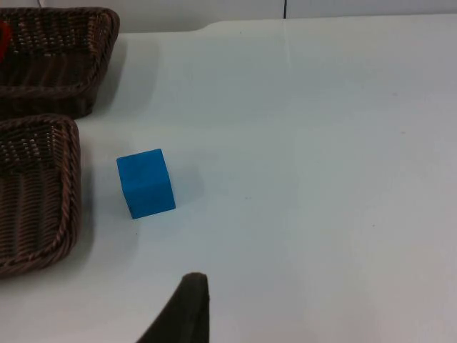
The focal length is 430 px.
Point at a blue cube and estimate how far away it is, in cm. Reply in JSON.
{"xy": [143, 173], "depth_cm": 45.0}
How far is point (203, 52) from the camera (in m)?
0.672
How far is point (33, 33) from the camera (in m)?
0.640
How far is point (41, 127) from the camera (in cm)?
48.5
